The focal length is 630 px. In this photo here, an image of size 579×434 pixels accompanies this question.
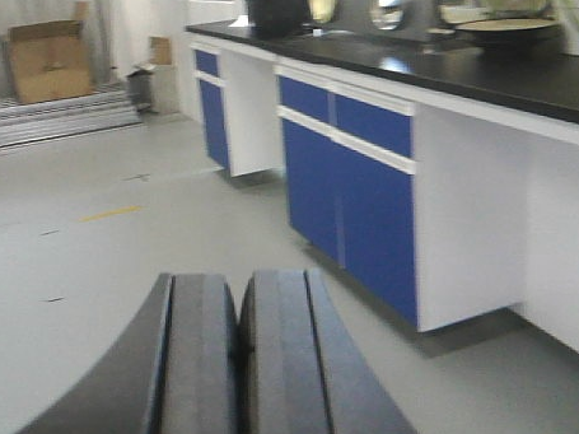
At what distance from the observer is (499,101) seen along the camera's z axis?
46.11 inches

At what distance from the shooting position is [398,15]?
1674 mm

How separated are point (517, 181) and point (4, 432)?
1395 millimetres

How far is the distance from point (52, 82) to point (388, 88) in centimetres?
337.7

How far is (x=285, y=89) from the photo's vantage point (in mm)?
2091

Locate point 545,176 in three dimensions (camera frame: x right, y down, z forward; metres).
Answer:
(0.629, -0.104, 1.619)

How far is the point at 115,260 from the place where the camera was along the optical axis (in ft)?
7.70

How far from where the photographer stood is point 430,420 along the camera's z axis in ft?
4.95

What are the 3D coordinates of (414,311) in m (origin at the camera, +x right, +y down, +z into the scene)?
(0.318, 0.239, 1.687)

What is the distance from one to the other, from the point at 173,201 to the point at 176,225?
0.29 metres

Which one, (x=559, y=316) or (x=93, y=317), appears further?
(x=93, y=317)

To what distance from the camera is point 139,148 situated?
3.78 meters

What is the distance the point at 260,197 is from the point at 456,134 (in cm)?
145.1

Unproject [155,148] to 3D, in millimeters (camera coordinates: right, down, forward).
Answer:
(-811, -416, 3757)

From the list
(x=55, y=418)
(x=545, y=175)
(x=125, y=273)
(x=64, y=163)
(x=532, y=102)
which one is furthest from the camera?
(x=64, y=163)

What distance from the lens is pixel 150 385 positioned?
0.09 m

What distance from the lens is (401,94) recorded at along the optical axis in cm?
145.3

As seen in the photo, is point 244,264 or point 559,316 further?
point 244,264

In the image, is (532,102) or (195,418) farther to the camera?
(532,102)

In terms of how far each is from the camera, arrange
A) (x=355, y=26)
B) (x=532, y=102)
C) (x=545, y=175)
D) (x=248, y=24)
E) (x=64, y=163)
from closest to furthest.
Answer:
1. (x=532, y=102)
2. (x=545, y=175)
3. (x=355, y=26)
4. (x=248, y=24)
5. (x=64, y=163)

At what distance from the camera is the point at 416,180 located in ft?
4.99

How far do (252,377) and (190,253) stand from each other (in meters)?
2.30

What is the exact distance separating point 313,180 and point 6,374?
1.07 meters
